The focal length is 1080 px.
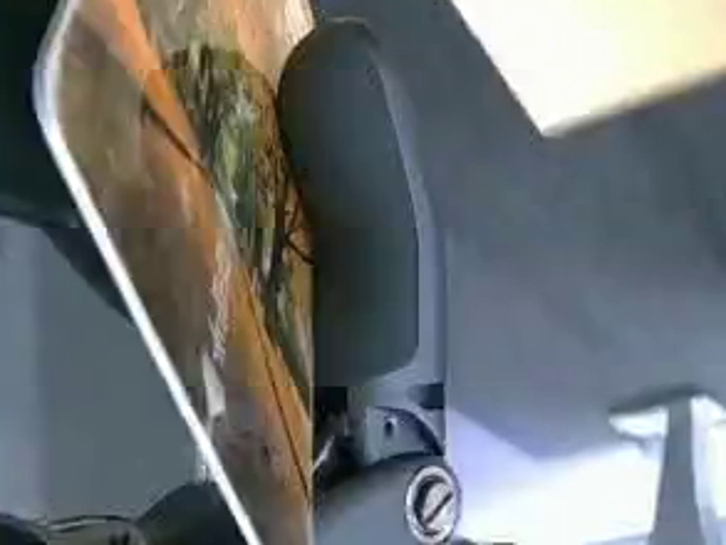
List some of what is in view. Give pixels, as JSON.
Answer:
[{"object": "card", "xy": [196, 172]}]

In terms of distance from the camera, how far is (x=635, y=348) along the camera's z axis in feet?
9.729

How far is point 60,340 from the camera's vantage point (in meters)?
1.007

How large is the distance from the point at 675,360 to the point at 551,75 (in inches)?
106.51

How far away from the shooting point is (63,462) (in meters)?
0.945

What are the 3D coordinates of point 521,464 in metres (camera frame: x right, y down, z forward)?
(0.568, 0.694, 3.859)

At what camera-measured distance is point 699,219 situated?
7.720 feet

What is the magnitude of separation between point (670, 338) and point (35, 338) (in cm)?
226.2

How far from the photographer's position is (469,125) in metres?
1.943

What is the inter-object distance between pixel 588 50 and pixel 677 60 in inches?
1.90

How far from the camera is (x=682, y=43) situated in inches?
20.76

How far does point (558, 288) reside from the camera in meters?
2.596

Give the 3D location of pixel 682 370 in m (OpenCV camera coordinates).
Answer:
(0.932, 0.289, 3.158)

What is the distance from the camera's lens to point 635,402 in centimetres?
338.9
